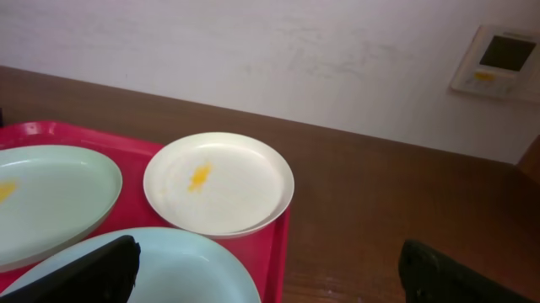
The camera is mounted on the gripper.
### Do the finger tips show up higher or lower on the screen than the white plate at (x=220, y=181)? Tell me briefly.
In the photo, the finger tips appear lower than the white plate at (x=220, y=181).

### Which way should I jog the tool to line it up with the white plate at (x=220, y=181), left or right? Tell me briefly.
Left, that's it.

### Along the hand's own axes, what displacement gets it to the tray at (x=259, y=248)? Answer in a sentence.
The TCP reaches the tray at (x=259, y=248) after a tool-frame translation of 1.0 cm to the left, 14.8 cm down and 15.2 cm forward.

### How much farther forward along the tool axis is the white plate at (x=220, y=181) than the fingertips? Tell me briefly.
Looks like 24.5 cm.

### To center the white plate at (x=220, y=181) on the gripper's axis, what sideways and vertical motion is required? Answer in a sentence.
It's 6.5 cm to the left and 11.9 cm down.

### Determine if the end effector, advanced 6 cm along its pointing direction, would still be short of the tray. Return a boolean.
True

